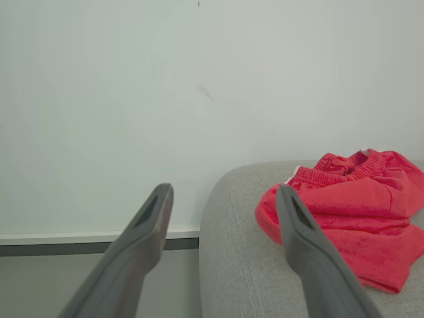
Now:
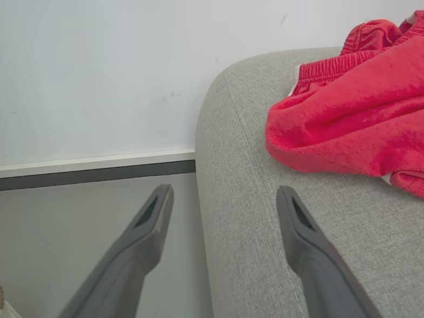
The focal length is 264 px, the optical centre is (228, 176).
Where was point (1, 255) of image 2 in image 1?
[19, 317]
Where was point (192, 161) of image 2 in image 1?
[196, 239]
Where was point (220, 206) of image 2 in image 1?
[218, 287]
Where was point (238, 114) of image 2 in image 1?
[235, 216]
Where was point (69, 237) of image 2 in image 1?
hidden
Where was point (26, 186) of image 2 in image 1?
[48, 253]
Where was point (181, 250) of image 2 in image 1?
out of view
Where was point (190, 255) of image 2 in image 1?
out of view
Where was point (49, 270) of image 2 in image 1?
out of view
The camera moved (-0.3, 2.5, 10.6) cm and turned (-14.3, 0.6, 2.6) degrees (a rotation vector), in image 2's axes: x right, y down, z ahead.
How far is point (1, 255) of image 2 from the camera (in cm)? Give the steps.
Same point in image 1: (19, 317)
Lens distortion: too large to triangulate
Depth ≈ 48.6 cm
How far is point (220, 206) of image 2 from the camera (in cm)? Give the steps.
Same point in image 1: (218, 287)
Lens distortion: small
Without the rotation = (218, 287) rotated by (14.3, -0.6, -2.6) degrees = (219, 216)
Shift in y = 216 - 206 = 10 px
Pixels from centre = 216 - 176 = 40 px
Depth = (focal length × move down - pixels from centre × move ahead) / shift = (264 × 2.5 - 40 × 10.6) / 10 = (660 - 424) / 10 = 236 / 10 = 23.6 cm
